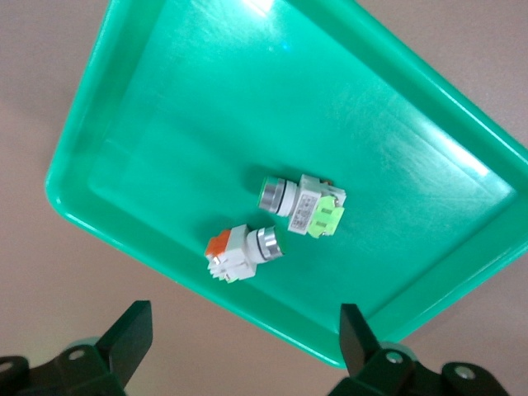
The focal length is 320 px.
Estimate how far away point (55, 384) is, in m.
0.095
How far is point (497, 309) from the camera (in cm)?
30.7
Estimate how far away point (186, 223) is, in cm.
28.8
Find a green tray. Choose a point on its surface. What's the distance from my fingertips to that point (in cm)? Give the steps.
Where the fingertips would meet: at (246, 322), depth: about 16.4 cm
Green tray: at (123, 99), depth: about 23.9 cm
Forward = object depth - fingertip depth = 23.9 - 16.4 = 7.5 cm
Right of the fingertips: about -9.8 cm
Down from the fingertips: about -13.9 cm
Straight-line distance = sqrt(forward^2 + right^2 + down^2) = sqrt(7.5^2 + (-9.8)^2 + (-13.9)^2) = 18.6 cm
